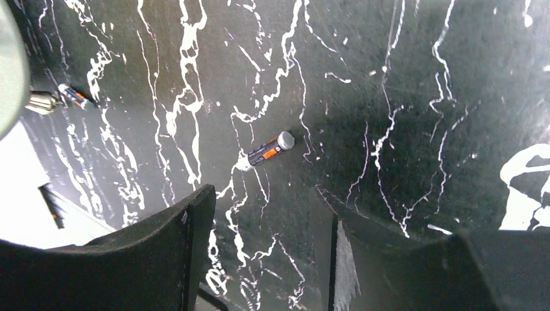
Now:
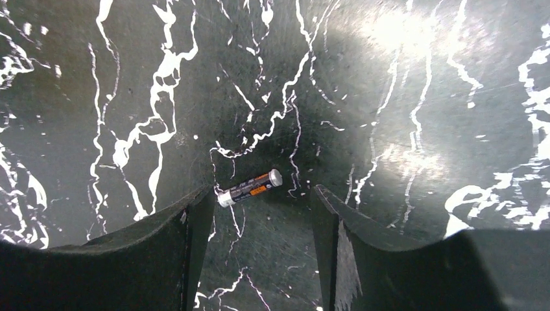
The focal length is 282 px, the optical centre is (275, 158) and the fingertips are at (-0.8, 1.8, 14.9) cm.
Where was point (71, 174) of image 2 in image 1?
[145, 143]
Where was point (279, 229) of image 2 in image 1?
[301, 196]
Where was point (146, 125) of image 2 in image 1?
[183, 96]
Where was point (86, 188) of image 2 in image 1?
[155, 155]
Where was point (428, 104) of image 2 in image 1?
[456, 32]
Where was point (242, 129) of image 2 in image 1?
[253, 91]
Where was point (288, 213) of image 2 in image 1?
[306, 180]
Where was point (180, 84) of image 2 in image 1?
[199, 54]
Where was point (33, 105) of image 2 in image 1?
[116, 89]
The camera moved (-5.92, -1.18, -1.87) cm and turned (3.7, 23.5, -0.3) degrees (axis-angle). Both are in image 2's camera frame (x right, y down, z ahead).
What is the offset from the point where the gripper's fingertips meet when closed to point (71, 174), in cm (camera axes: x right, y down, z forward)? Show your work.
In image 1: (145, 143)
Lens distortion: small
With the camera's turn undone = (145, 143) rotated by (-3.7, -23.5, 0.3) degrees = (-40, 158)
Shift in x = -40 − 71 = -111 px
Pixels from centre = -40 − 275 = -315 px
Depth = (focal length × move right − pixels from centre × move ahead) ÷ shift = (282 × (-5.92) − (-315) × (-1.87)) ÷ (-111) = (-1669.44 − 589.05) ÷ (-111) = -2258.49 ÷ (-111) = 20.3 cm
Right of the camera = (x − centre x) × depth ÷ focal length = (71 − 275) × 20.3 ÷ 282 = -14.7 cm
Down from the camera = (y − centre y) × depth ÷ focal length = (174 − 158) × 20.3 ÷ 282 = 1.2 cm
Offset = (right, down, depth) − fingertips = (-14.7, 1.2, 20.3) − (-0.8, 1.8, 14.9) = (-13.9, -0.6, 5.4) cm
Between the fingers? no
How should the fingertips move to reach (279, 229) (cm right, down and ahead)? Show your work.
In image 1: (301, 196)
Lens distortion: small
With the camera's turn undone = (301, 196) rotated by (-3.7, -23.5, 0.3) degrees = (181, 217)
Shift in x = 181 − 279 = -98 px
Pixels from centre = 181 − 275 = -94 px
Depth = (focal length × move right − pixels from centre × move ahead) ÷ shift = (282 × (-5.92) − (-94) × (-1.87)) ÷ (-98) = (-1669.44 − 175.78) ÷ (-98) = -1845.22 ÷ (-98) = 18.8 cm
Right of the camera = (x − centre x) × depth ÷ focal length = (279 − 275) × 18.8 ÷ 282 = 0.3 cm
Down from the camera = (y − centre y) × depth ÷ focal length = (229 − 158) × 18.8 ÷ 282 = 4.7 cm
Offset = (right, down, depth) − fingertips = (0.3, 4.7, 18.8) − (-0.8, 1.8, 14.9) = (1.1, 2.9, 3.9) cm
Between the fingers? no
